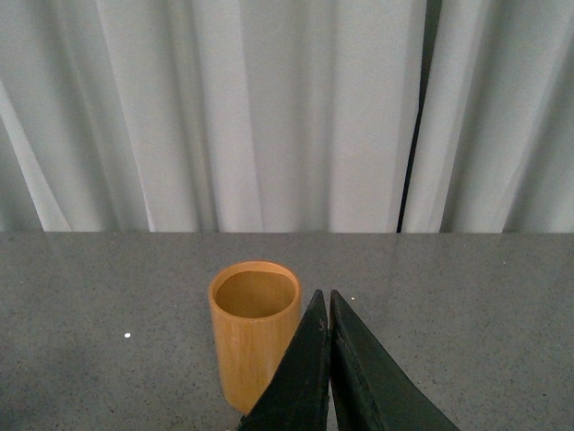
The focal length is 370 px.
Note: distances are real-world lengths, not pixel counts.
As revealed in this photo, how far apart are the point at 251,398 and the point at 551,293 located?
0.43 meters

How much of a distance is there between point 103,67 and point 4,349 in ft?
1.31

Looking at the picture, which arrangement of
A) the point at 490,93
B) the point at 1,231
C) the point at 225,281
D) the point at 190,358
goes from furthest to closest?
the point at 1,231 > the point at 490,93 > the point at 190,358 > the point at 225,281

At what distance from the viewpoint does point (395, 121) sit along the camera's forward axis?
1.731 feet

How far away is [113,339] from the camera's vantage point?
0.44m

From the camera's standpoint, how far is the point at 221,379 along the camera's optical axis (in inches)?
14.05

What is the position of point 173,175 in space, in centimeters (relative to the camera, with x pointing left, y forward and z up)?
(18.3, 59.1, 6.4)

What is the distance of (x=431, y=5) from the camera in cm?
49.8

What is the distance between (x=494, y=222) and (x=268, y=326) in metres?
0.51

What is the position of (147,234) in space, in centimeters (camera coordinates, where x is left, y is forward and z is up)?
(24.3, 63.7, -3.4)

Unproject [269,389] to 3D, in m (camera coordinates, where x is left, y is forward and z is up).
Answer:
(0.003, 0.065, -0.031)

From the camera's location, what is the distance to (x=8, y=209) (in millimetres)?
663

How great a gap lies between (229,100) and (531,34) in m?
0.41

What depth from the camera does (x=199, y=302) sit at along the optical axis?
0.49 metres

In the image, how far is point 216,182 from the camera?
0.61 metres

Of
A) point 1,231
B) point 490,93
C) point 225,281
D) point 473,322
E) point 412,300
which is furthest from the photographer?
point 1,231

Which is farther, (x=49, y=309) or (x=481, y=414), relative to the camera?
(x=49, y=309)

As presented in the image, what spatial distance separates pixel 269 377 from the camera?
322mm

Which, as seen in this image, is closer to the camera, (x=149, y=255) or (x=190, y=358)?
(x=190, y=358)

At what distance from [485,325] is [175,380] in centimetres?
37.4

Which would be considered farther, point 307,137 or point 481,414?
point 307,137

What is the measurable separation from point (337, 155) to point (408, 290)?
0.23 meters

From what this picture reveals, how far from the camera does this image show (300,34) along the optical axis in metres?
0.50
